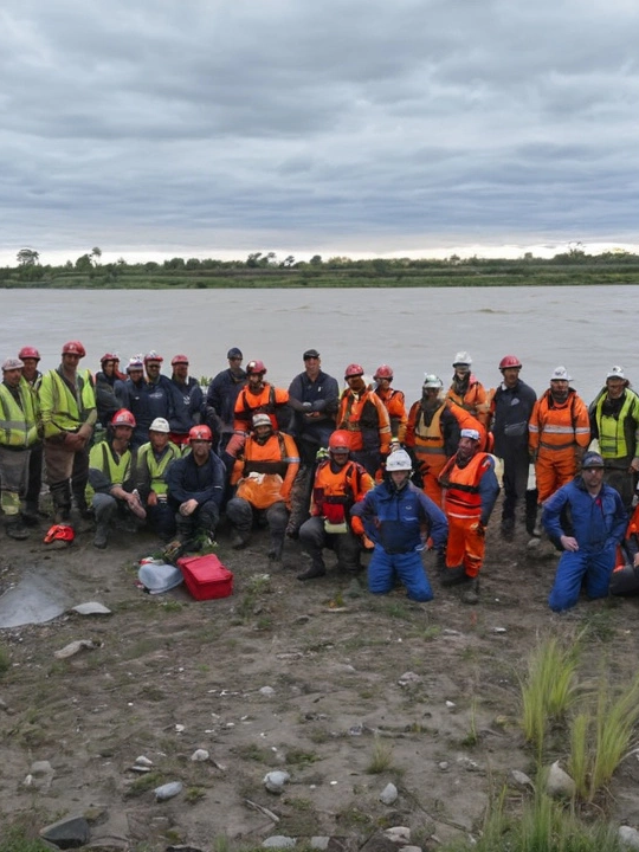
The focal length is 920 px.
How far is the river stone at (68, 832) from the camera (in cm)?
429.9
